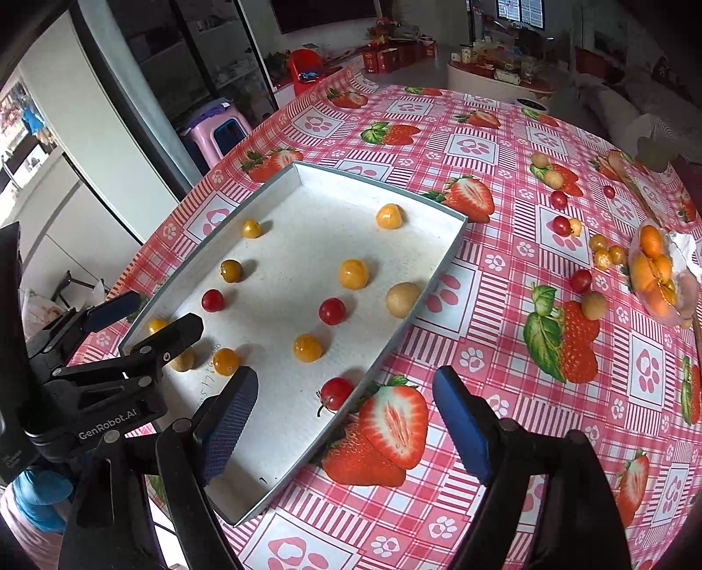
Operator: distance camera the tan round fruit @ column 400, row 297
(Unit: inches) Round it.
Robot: approximately 7 in
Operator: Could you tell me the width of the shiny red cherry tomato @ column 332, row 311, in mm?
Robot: approximately 20 mm
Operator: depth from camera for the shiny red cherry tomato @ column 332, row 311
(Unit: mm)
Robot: approximately 197 mm
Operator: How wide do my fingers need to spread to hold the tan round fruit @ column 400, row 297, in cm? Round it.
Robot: approximately 2 cm
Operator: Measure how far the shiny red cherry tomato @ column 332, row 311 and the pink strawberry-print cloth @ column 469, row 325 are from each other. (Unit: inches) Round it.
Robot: approximately 4 in
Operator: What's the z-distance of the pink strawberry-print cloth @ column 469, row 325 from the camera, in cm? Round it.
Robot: approximately 19 cm
